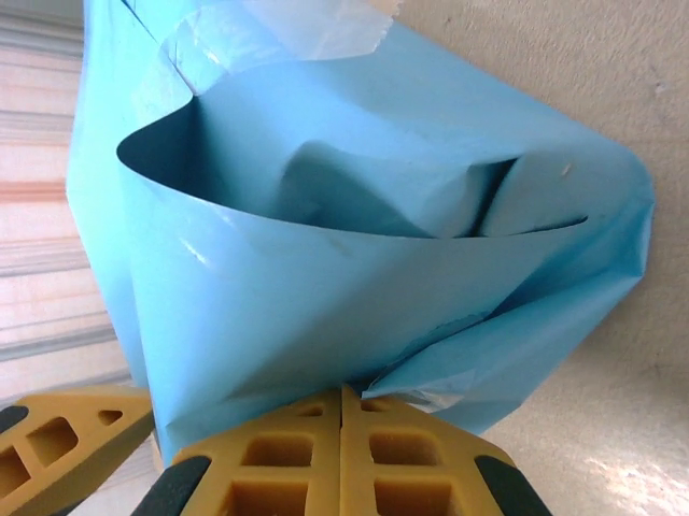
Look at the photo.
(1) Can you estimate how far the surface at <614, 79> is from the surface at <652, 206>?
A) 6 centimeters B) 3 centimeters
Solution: B) 3 centimeters
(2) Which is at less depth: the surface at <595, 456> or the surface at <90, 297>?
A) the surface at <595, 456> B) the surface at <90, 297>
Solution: A) the surface at <595, 456>
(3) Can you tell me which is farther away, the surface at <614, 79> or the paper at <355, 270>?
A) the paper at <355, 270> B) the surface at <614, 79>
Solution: B) the surface at <614, 79>
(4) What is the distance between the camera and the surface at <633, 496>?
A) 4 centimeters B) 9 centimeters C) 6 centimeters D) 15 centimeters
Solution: B) 9 centimeters
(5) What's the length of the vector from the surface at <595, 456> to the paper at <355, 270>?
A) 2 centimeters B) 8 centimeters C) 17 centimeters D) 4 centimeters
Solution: B) 8 centimeters
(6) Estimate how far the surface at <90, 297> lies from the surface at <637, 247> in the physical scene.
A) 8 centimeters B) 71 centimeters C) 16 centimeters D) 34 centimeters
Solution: B) 71 centimeters
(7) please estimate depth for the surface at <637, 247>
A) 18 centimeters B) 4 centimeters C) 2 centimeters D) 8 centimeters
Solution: D) 8 centimeters
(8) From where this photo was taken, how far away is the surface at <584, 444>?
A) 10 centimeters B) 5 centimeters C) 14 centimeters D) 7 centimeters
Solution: A) 10 centimeters
